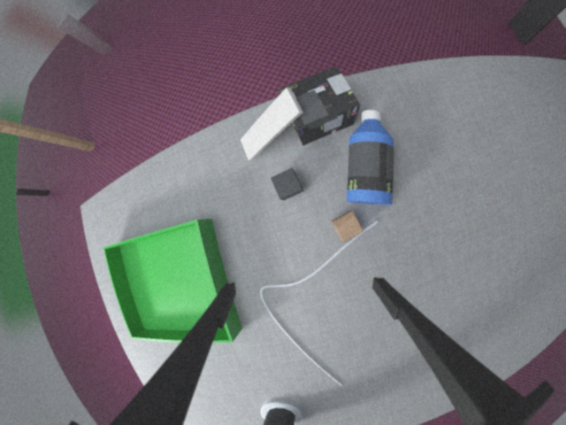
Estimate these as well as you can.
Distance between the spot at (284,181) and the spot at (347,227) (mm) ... 111
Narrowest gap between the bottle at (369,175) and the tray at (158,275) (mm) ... 223
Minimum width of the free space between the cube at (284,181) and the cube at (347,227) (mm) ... 63
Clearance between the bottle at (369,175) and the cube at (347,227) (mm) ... 12
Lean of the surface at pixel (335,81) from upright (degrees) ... 90
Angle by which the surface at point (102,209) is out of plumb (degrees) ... 90
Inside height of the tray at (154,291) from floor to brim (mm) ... 47
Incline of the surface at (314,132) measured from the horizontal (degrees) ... 90
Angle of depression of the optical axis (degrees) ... 80
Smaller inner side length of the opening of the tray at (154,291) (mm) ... 200
